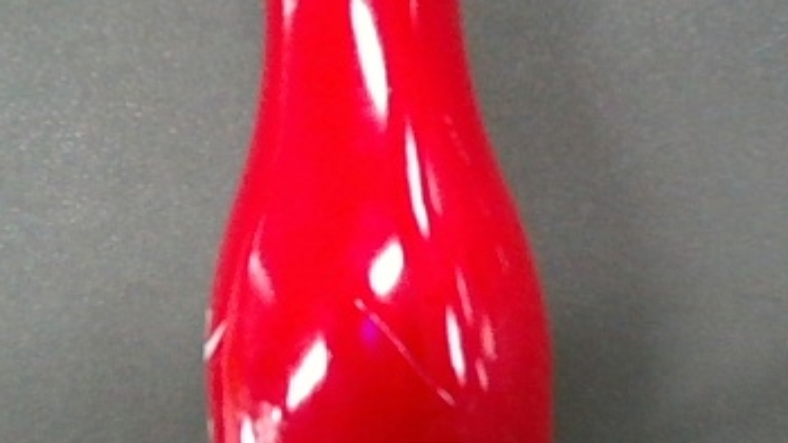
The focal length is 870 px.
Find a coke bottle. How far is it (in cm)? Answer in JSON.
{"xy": [377, 342], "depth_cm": 10.3}
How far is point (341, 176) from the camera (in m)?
0.104
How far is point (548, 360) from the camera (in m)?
0.119
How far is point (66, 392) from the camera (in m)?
0.165
